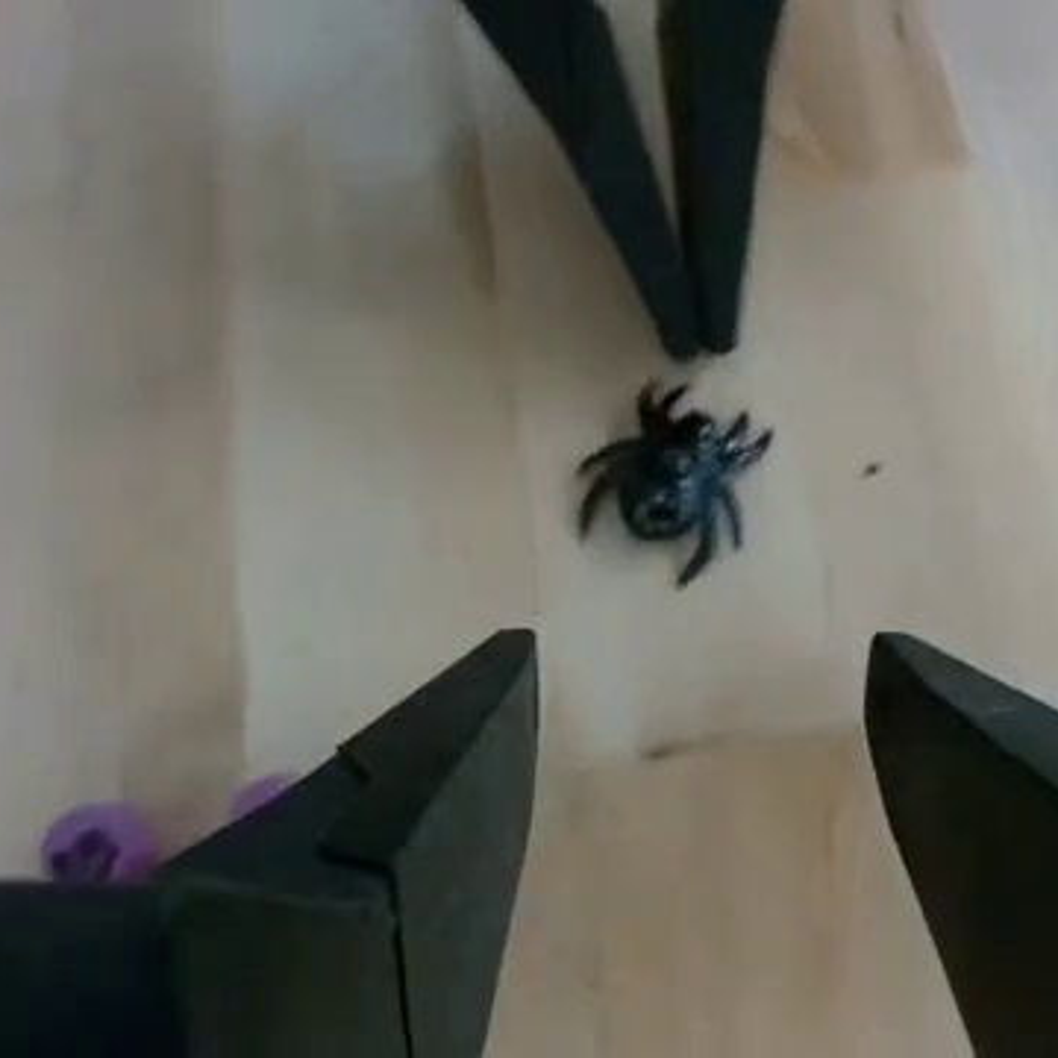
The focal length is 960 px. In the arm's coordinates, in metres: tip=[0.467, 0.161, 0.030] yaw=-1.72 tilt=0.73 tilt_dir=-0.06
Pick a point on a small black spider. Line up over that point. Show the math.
Small black spider: pixel (671, 468)
Spot straight below the gripper: (721, 734)
Offset right in the picture ≈ -0.007 m
Offset up in the picture ≈ 0.040 m
Picture right, in the arm's axes = (cos(yaw), sin(yaw)) = (cos(-1.72), sin(-1.72)) = (-0.149, -0.989)
Picture up, in the arm's axes = (-sin(yaw), cos(yaw)) = (0.989, -0.149)
Move = offset right · picture right + offset up · picture up = -0.007 · (-0.149, -0.989) + 0.040 · (0.989, -0.149) = (0.041, 0.001) m
New position = tip + move = (0.467, 0.161) + (0.041, 0.001) = (0.508, 0.162) m
Length of the move = √(0.041² + 0.001²) = 0.041 m
Lined up already (within 0.02 m)? 0.041 ≥ 0.02, so no
